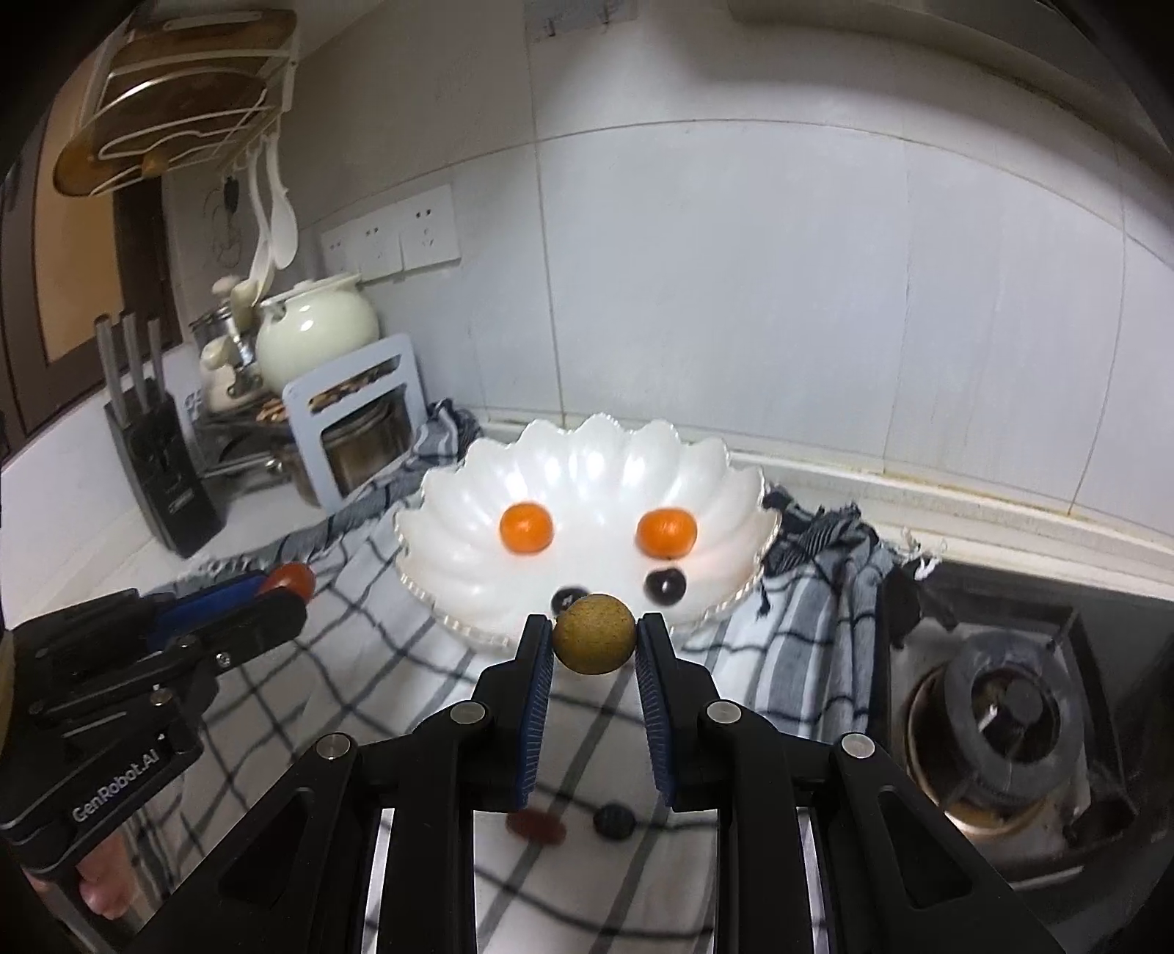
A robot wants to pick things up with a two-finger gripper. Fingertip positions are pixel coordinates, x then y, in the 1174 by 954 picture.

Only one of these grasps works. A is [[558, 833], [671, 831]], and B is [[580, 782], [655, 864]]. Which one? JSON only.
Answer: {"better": "B", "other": "blocked"}

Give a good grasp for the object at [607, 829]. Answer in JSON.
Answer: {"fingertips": [[613, 781], [620, 862]]}

